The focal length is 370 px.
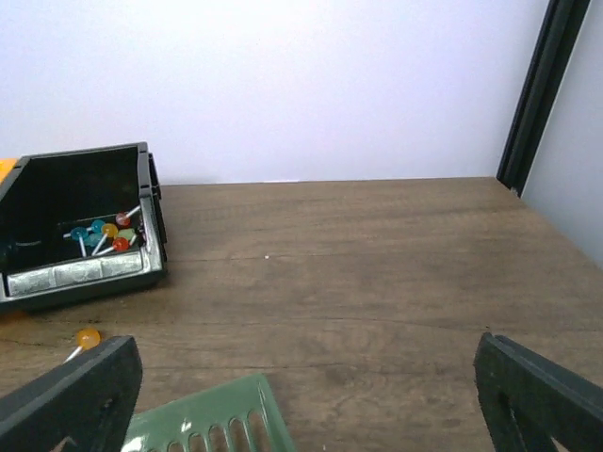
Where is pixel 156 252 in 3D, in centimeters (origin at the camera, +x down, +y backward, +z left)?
(2.1, -28.5, 11.1)

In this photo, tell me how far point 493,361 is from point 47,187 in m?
0.431

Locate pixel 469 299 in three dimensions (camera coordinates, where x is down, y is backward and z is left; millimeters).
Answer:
(60, -294, -137)

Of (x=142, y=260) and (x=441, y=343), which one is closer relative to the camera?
(x=441, y=343)

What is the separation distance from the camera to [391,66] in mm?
458

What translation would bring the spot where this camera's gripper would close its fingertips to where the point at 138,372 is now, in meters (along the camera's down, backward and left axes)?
(0.005, -0.002, 0.045)

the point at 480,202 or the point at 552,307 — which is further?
the point at 480,202

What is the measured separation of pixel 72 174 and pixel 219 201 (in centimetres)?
15.7

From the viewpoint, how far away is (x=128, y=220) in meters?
0.395

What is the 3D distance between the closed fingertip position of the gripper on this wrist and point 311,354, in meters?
0.166

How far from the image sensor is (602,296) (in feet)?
0.972

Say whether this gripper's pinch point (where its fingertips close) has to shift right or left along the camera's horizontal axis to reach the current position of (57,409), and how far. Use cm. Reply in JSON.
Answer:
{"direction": "left", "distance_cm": 4.6}

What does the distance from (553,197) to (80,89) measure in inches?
23.79

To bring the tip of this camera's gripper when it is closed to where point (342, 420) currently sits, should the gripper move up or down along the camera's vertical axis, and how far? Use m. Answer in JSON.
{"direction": "down", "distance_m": 0.078}

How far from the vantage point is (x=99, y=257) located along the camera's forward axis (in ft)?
0.915

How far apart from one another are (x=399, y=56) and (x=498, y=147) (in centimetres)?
20.1

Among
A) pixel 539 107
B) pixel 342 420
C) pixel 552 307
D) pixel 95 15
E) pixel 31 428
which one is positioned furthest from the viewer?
pixel 539 107

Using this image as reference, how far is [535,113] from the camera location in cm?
46.8

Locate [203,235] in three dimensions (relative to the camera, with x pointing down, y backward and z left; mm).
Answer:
(10, -382, 99)

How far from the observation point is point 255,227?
15.61 inches

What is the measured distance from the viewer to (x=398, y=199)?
0.450 metres

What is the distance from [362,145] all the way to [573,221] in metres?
0.268

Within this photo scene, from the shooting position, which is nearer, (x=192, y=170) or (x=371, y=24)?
(x=371, y=24)

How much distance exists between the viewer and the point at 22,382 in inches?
9.24

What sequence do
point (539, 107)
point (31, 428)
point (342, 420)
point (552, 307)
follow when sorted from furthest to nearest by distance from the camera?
point (539, 107), point (552, 307), point (342, 420), point (31, 428)

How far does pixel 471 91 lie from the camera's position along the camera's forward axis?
479 millimetres

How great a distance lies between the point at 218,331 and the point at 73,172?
0.249 meters
